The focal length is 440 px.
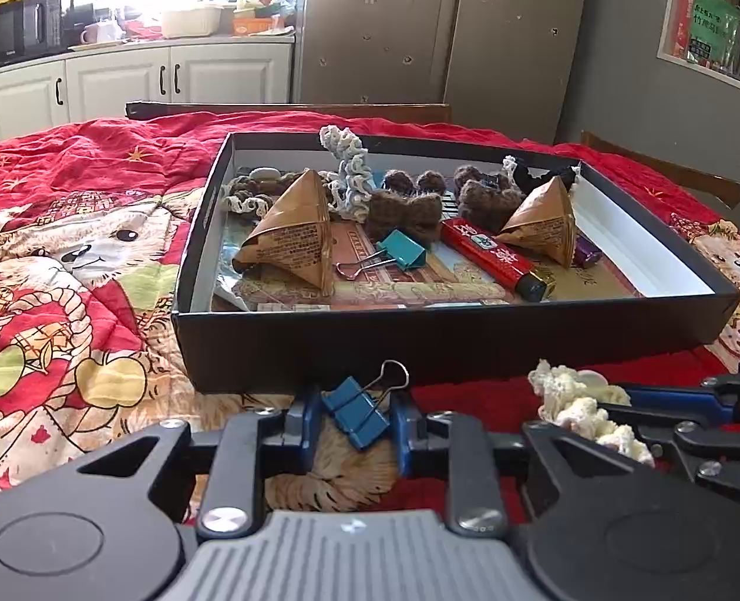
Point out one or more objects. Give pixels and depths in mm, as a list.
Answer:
- red quilt (66, 180): 294 mm
- black box (419, 344): 165 mm
- blue binder clip (357, 415): 151 mm

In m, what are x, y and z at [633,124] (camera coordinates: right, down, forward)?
(0.827, -0.540, 1.101)

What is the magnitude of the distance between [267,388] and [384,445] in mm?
50

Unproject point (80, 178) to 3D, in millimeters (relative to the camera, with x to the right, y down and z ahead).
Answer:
(-245, -103, 301)

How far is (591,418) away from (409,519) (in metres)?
0.091

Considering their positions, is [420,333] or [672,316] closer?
[420,333]

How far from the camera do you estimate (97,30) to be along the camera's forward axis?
3.998ft

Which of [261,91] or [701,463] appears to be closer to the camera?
[701,463]

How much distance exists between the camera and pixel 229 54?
4.403 ft

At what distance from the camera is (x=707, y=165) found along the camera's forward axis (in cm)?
85.5

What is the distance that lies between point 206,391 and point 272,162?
0.212 m

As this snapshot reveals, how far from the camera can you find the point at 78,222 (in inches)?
9.76

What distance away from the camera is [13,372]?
146 mm

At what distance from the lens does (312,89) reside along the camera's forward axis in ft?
3.843

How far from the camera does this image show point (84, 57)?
46.66 inches

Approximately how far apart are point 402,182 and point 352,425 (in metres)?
0.171

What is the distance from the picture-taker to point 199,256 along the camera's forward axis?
18.6 cm

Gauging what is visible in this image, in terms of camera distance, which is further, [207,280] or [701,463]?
[207,280]
